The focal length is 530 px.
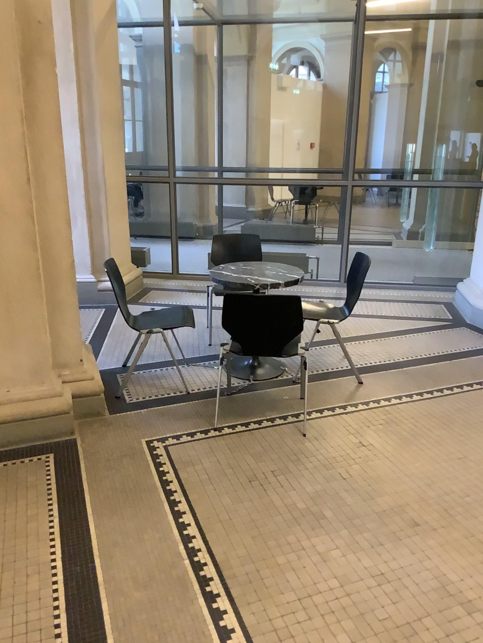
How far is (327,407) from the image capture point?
3.27 metres

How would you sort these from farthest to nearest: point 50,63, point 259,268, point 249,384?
point 259,268
point 249,384
point 50,63

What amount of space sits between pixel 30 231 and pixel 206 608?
190 cm

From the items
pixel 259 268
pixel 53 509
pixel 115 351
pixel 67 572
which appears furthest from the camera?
pixel 115 351

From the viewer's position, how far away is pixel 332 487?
8.20ft

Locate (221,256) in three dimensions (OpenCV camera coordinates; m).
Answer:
(-0.15, -0.47, 4.32)

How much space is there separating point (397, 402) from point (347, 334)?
1.27 meters

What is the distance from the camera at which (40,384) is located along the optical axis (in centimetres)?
289

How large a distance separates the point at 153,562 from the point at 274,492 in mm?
657

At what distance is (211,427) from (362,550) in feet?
3.75

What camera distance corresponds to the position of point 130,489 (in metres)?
2.47

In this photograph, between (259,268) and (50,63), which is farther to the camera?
(259,268)

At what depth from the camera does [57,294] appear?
2.93 meters

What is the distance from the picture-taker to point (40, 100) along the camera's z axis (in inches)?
103

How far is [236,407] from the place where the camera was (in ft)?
10.7

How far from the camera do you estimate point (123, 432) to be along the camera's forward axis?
2947mm

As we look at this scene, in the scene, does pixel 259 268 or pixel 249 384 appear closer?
pixel 249 384

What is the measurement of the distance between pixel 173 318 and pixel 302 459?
1577mm

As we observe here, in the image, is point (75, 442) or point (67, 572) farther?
point (75, 442)

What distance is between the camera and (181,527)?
223 cm

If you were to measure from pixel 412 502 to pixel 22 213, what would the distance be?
229 cm

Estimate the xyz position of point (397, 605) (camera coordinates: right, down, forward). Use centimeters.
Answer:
(55, 102, 187)

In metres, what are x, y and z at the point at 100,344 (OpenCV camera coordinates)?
(-1.12, 0.24, 4.27)
